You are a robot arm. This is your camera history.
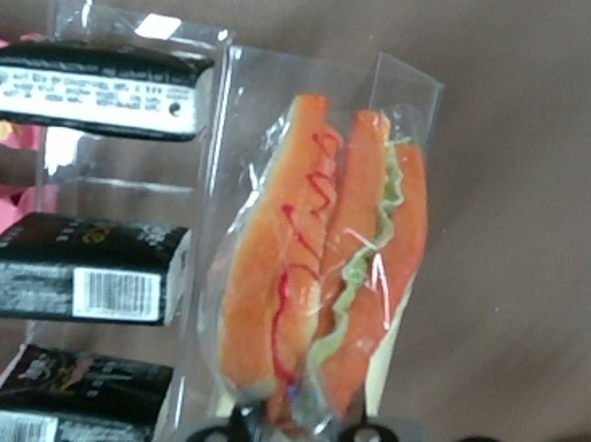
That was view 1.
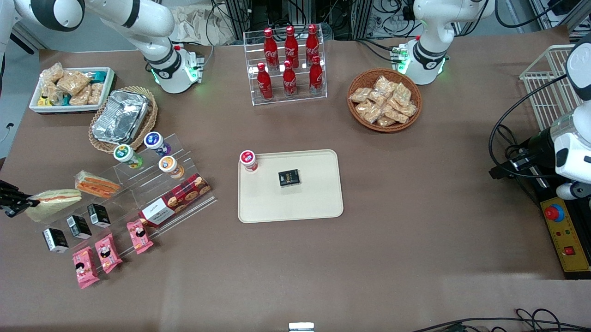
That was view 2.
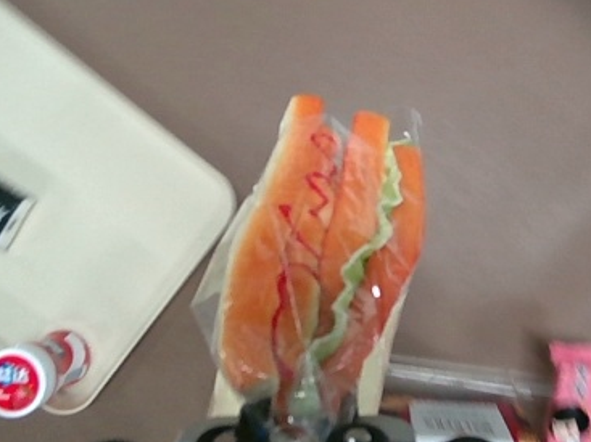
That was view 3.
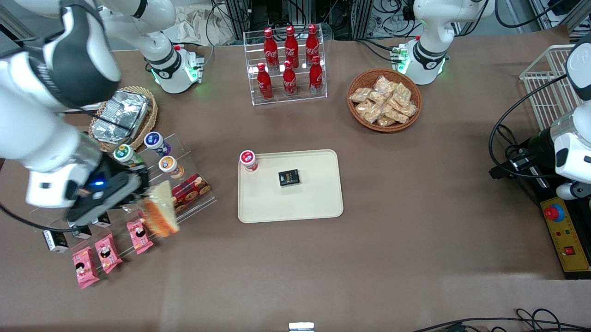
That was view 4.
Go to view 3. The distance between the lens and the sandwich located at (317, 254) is 15.2 centimeters.
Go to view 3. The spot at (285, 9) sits 56.8 centimeters from the camera.
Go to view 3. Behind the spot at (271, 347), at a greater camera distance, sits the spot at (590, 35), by 39.6 centimeters.
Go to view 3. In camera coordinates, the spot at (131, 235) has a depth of 59.0 centimeters.
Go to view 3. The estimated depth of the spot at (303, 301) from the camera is 14.4 centimeters.
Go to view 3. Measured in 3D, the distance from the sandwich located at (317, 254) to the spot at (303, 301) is 1.3 centimeters.
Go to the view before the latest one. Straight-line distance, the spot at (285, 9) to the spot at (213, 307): 47.3 centimeters.
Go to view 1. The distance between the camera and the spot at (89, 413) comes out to 26.9 centimeters.
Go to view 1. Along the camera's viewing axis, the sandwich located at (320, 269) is 14.6 centimeters out.
